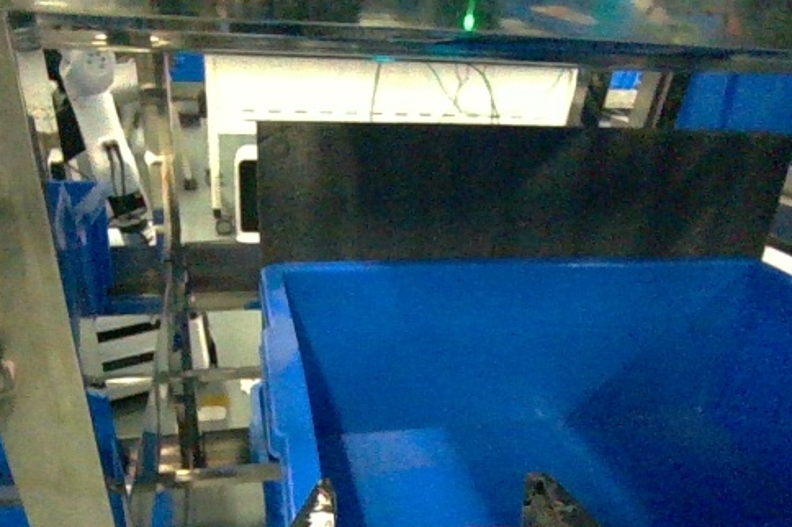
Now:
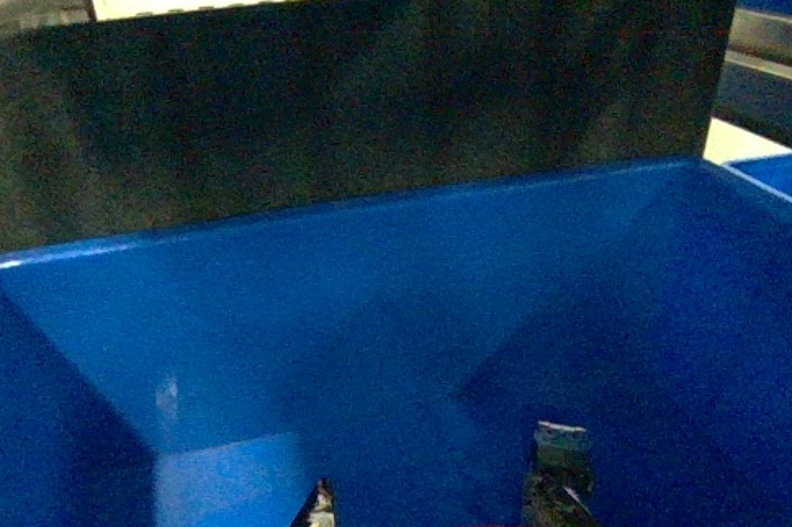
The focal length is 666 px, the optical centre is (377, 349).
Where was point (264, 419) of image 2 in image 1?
[425, 414]
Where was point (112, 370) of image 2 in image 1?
[336, 357]
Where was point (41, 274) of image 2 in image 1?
[315, 279]
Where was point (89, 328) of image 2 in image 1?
[332, 323]
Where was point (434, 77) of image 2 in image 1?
[588, 184]
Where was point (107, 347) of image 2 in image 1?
[338, 339]
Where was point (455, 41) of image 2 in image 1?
[606, 162]
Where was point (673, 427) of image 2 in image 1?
[731, 457]
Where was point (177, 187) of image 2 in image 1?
[410, 234]
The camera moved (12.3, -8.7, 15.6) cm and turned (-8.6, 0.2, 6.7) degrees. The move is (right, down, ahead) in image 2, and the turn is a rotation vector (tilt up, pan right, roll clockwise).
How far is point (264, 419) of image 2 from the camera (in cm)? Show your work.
Match in image 1: (425, 414)
Lens distortion: small
Without the rotation = (425, 414) rotated by (8.6, -0.2, -6.7) degrees = (424, 308)
Parallax in x = 424 - 264 = 160 px
Pixels from centre = 424 - 377 = 47 px
Depth = (focal length × move right - pixels from centre × move ahead) / parallax = (666 × 12.3 - 47 × 15.6) / 160 = (8191.8 - 733.2) / 160 = 7458.6 / 160 = 46.6 cm
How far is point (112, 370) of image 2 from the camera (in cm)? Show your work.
Match in image 1: (336, 357)
Lens distortion: small
Without the rotation = (336, 357) rotated by (8.6, -0.2, -6.7) degrees = (329, 262)
Parallax in x = 329 - 112 = 217 px
Pixels from centre = 329 - 377 = -48 px
Depth = (focal length × move right - pixels from centre × move ahead) / parallax = (666 × 12.3 - (-48) × 15.6) / 217 = (8191.8 - (-748.8)) / 217 = 8940.6 / 217 = 41.2 cm
